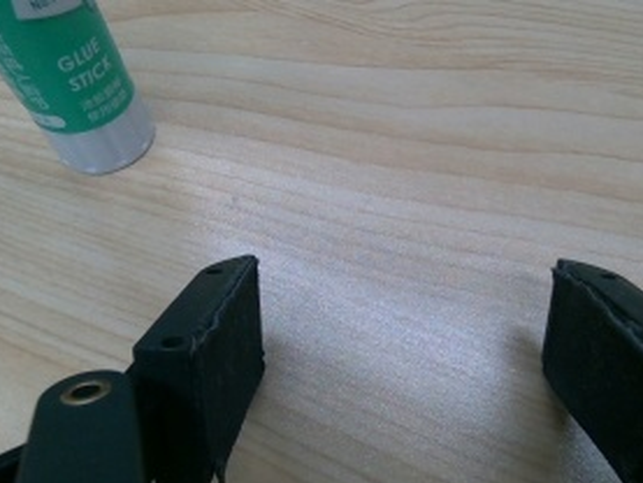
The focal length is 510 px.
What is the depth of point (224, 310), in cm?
7.5
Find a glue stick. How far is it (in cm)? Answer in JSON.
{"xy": [63, 80], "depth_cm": 10.8}
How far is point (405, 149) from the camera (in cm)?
13.5
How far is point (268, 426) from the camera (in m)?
0.099
